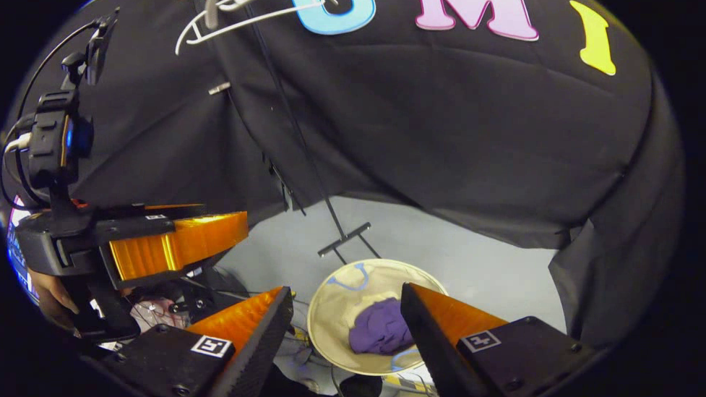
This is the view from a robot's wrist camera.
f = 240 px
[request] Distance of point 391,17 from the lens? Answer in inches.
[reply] About 18.1 in
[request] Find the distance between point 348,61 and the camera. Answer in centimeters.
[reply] About 64.7 cm
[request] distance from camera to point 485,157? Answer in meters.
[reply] About 0.729 m
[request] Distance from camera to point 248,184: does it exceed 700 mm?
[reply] Yes
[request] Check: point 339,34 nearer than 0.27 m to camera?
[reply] No
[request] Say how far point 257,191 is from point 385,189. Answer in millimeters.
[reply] About 758 mm
